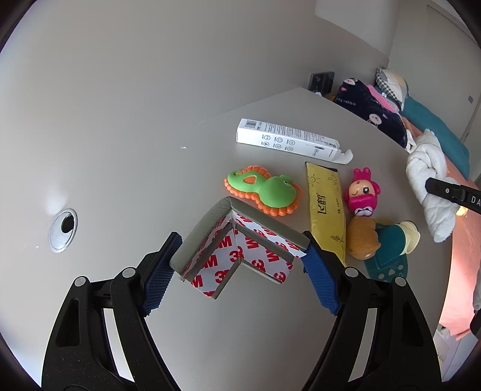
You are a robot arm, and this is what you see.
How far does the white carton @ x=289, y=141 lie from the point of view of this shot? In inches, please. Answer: approximately 9.3 inches
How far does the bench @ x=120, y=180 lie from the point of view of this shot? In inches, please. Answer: approximately 8.1 inches
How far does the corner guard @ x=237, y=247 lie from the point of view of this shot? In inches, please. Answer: approximately 4.3 inches
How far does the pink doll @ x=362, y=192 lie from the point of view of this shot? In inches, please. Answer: approximately 6.8 inches
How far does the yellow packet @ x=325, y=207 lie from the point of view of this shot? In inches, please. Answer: approximately 7.0 inches
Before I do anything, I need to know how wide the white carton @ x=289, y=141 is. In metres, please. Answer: approximately 0.034 metres
